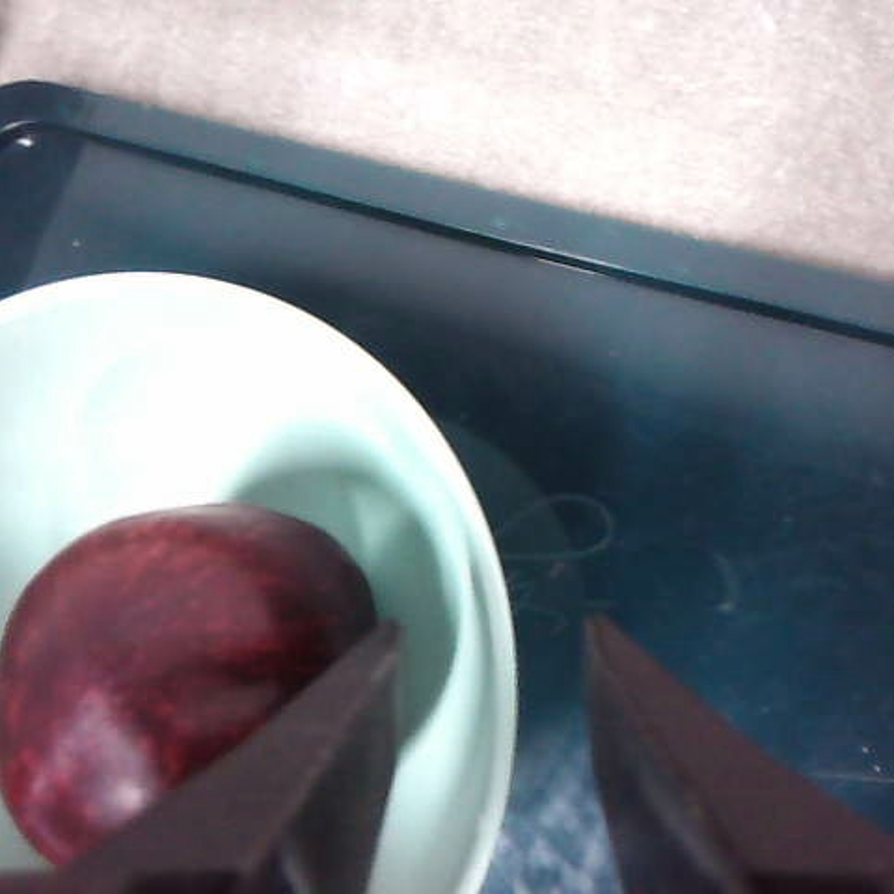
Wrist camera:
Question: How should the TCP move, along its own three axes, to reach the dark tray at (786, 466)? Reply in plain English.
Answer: To land the fingertips on the dark tray, translate the gripper 56 mm to the right, 10 mm up and 43 mm forward.

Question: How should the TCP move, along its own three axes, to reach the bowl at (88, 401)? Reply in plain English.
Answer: To land the fingertips on the bowl, translate the gripper 72 mm to the left, 25 mm up and 39 mm forward.

